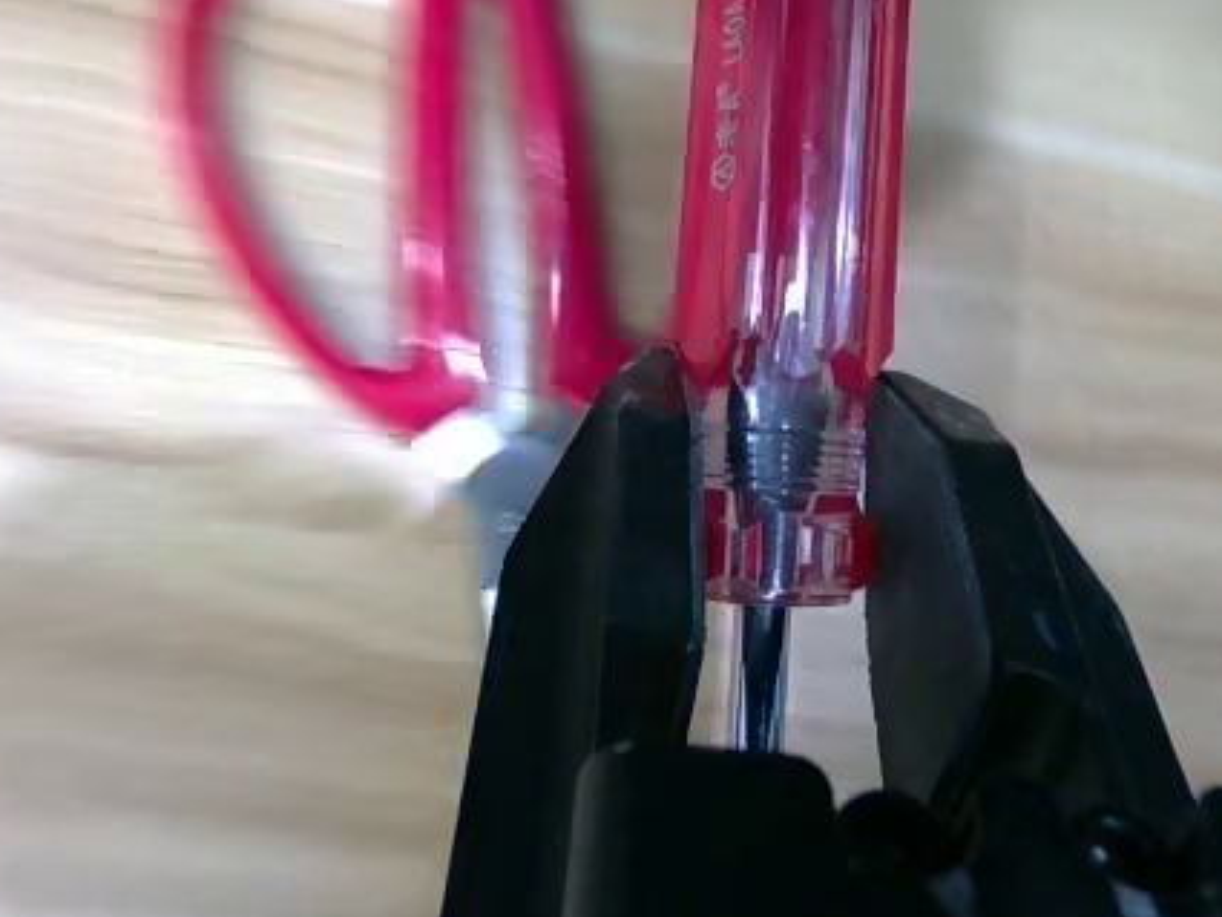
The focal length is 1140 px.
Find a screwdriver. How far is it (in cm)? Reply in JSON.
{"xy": [783, 323], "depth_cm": 12.3}
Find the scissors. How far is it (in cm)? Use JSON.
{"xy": [438, 395], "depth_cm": 16.6}
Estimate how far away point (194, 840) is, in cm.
14.9
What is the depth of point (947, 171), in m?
0.19
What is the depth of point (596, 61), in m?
0.18
